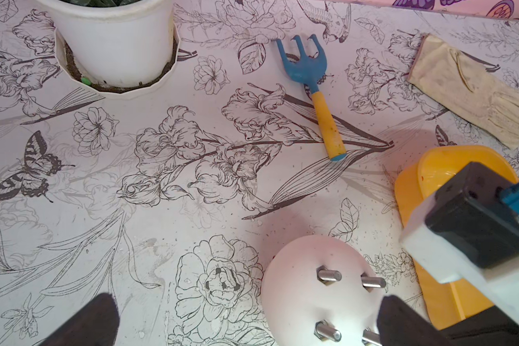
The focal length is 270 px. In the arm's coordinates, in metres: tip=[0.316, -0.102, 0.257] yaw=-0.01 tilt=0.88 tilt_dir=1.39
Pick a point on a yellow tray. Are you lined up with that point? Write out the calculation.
Yellow tray: pixel (456, 301)
Spot straight below the gripper: (208, 288)
Error right in the picture ≈ 0.272 m
Error up in the picture ≈ -0.013 m
Picture right, in the arm's axes = (cos(yaw), sin(yaw)) = (cos(-0.01), sin(-0.01)) = (1.000, -0.010)
Picture up, in the arm's axes = (-sin(yaw), cos(yaw)) = (0.010, 1.000)
Move = error right * picture right + error up * picture up = 0.272 * (1.000, -0.010) + (-0.013) * (0.010, 1.000) = (0.272, -0.016) m
New position = tip + move = (0.316, -0.102) + (0.272, -0.016) = (0.588, -0.118) m
Length of the move = sqrt(0.272^2 + (-0.016)^2) = 0.272 m
Lined up (within 0.02 m)? 0.272 >= 0.02, so no
